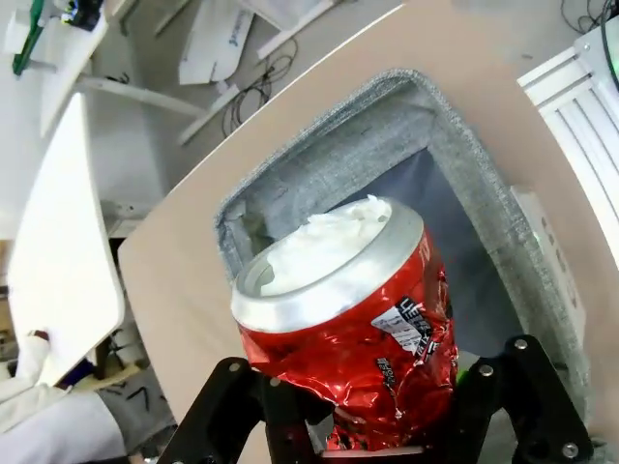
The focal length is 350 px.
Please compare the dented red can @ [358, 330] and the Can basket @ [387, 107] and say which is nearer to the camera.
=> the dented red can
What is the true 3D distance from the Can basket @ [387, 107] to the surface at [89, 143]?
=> 66.9 cm
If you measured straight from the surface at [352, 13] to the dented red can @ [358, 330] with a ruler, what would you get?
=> 151.4 cm
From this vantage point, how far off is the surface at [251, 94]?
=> 149.9 cm
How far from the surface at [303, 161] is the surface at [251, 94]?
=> 136.5 cm
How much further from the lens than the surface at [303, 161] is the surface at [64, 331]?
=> 42.4 cm
